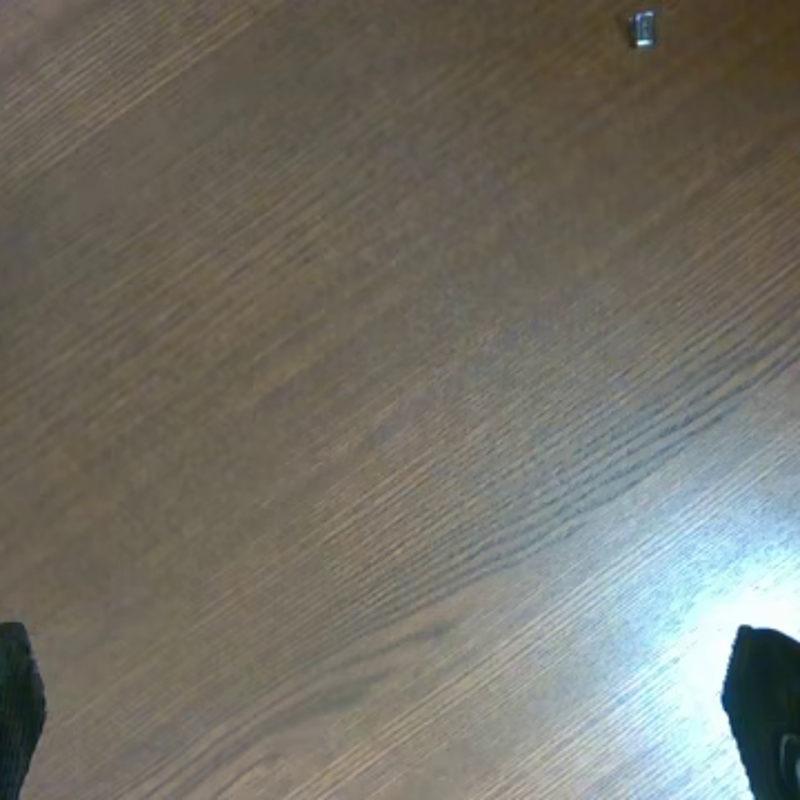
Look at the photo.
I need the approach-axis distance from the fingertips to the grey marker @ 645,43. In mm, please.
about 308 mm
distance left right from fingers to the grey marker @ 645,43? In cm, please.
12.0 cm to the right
